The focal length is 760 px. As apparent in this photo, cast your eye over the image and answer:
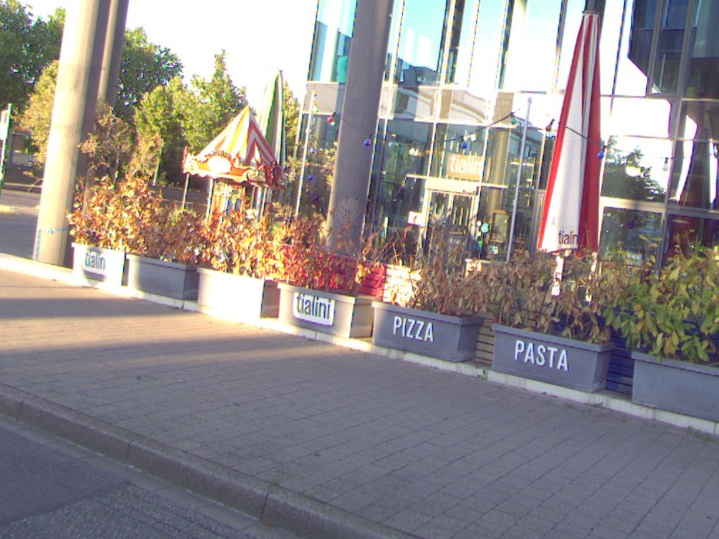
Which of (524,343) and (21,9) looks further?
(21,9)

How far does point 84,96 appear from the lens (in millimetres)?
11776

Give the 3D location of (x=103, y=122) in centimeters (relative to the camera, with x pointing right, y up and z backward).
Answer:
(-399, 223, -1212)

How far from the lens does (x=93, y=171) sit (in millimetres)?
12633

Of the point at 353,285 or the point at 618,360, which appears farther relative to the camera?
the point at 353,285

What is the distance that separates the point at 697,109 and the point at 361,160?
690 cm

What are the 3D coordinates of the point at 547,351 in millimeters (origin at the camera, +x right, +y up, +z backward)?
(1664, -699, -6602)

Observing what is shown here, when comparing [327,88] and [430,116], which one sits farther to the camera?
[327,88]

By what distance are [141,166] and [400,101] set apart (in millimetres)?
7480

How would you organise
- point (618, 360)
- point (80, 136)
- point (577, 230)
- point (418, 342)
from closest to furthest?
point (618, 360) < point (418, 342) < point (577, 230) < point (80, 136)

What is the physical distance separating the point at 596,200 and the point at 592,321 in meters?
3.99

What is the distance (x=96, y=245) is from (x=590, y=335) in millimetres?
6748

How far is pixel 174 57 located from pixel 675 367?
78656 mm

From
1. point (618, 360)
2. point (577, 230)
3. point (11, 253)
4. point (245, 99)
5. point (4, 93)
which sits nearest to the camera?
point (618, 360)

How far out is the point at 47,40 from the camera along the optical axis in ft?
233

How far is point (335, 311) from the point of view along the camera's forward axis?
310 inches

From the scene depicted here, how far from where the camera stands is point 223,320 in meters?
8.73

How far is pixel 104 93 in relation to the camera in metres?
13.8

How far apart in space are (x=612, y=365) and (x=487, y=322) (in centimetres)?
127

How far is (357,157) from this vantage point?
11784 mm

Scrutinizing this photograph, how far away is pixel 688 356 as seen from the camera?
597cm

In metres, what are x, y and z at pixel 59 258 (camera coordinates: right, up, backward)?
(-4.52, 0.18, -11.91)

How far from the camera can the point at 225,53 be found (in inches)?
1242
